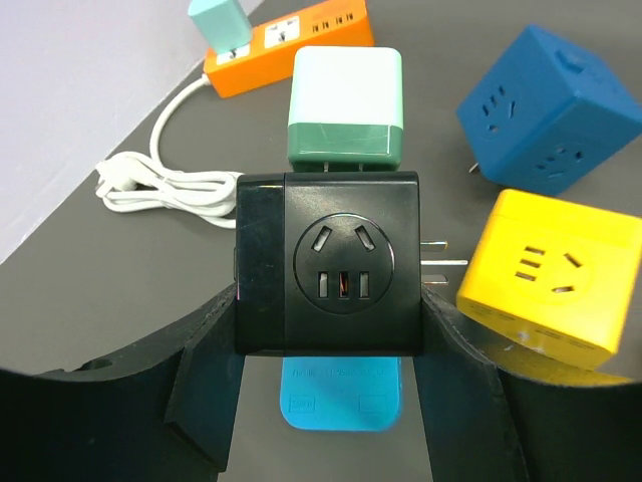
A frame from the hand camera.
<question>For a person standing where the camera is and facing the same way, which hand, right or left, is nearer to the teal plug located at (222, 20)?</question>
<answer>Left.</answer>
<question>Seen from the camera, does reaching the teal plug from its left put the hand between the black cube socket and the teal plug?</question>
<answer>No.</answer>
<question>If you set aside whichever of the black cube socket and the teal plug is farther from the camera, is the teal plug what remains?</question>
<answer>No.</answer>
<question>To stretch a string straight from the camera to one object, which needs the shorter string, the black cube socket or the teal plug?</question>
<answer>The black cube socket.</answer>
